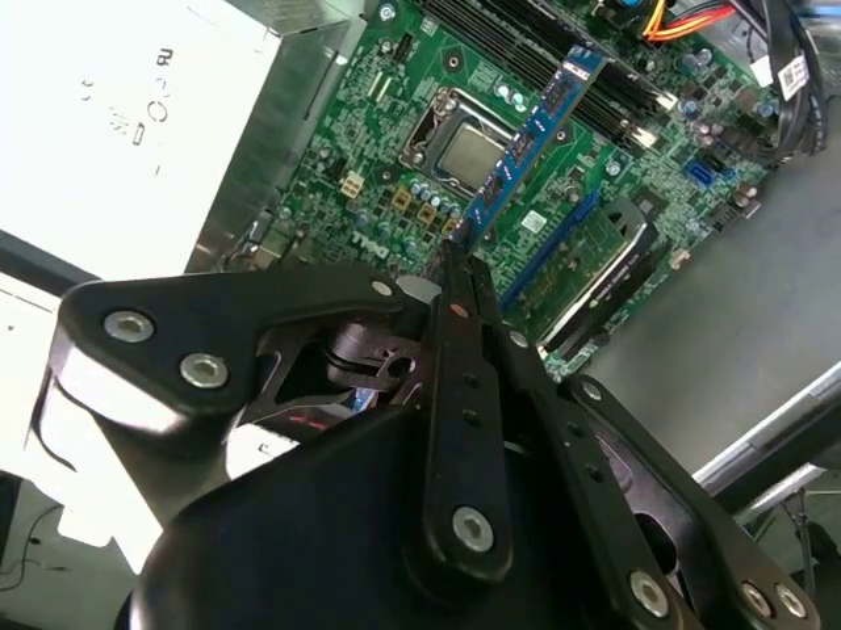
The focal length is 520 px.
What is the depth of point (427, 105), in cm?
29.7
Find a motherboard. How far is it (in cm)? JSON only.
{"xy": [635, 180], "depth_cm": 31.5}
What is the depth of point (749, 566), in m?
0.09
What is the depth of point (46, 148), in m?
0.17
